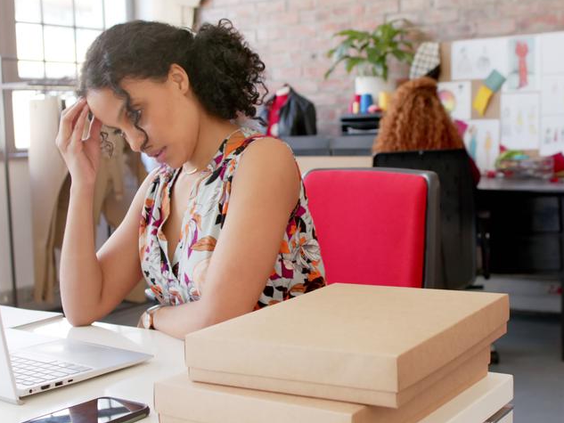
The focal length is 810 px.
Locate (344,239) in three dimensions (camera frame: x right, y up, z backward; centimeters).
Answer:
(13, -6, -173)

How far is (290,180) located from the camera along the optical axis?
56.9 inches

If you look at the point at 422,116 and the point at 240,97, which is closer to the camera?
the point at 240,97

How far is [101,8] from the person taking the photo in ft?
18.1

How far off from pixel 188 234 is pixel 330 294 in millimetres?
544

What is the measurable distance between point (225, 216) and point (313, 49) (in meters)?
3.69

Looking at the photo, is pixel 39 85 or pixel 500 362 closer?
pixel 500 362

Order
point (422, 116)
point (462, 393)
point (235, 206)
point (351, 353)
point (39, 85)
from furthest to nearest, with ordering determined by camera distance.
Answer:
point (39, 85) → point (422, 116) → point (235, 206) → point (462, 393) → point (351, 353)

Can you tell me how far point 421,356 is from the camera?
77cm

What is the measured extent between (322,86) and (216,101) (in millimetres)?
3480

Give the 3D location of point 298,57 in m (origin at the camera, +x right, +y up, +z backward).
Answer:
(0.10, 0.96, -5.05)

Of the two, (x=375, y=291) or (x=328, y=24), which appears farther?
(x=328, y=24)

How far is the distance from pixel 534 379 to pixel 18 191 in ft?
10.2

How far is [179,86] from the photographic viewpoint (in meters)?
1.49

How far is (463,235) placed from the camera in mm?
3276

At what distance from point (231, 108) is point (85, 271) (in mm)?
416

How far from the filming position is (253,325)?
0.88 m

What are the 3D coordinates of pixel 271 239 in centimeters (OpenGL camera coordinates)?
(-2, -5, -136)

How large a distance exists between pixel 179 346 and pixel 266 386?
1.70 ft

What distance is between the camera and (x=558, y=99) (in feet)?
13.7

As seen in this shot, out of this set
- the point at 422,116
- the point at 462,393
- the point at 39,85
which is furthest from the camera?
the point at 39,85

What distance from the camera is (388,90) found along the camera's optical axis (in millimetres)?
4583

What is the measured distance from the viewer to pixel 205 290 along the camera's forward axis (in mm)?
1333
